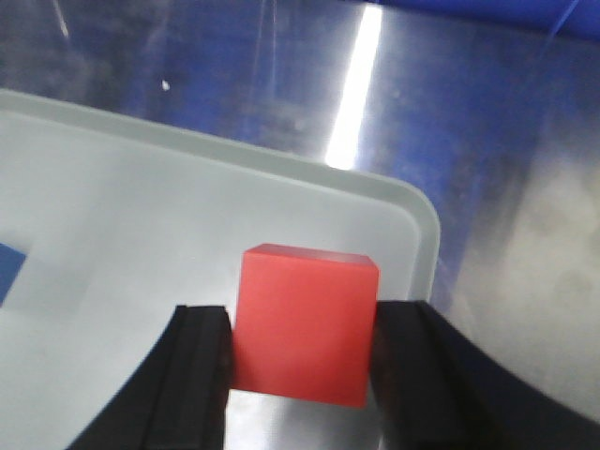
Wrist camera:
Please determine how far apart the spot at x=412, y=144 and the spot at x=400, y=189 are. Give it in cm. Digits only.
4.9
Work out how far the spot at x=513, y=22 is from the red block at x=305, y=323. Give it in cm. Digits only.
34.1
camera to the red block at x=305, y=323 distance pls
Give it in cm. Digits only.
10.8
closest to cam between the spot at x=153, y=109 and the spot at x=400, y=189?
spot at x=400, y=189
Quick check: how far is the spot at x=153, y=109 from the spot at x=323, y=212? Give it in cm. Digits only.
15.1
How far into the scene is the spot at x=323, y=212, counting from the camera? Give it in cm. Digits only.
29.7
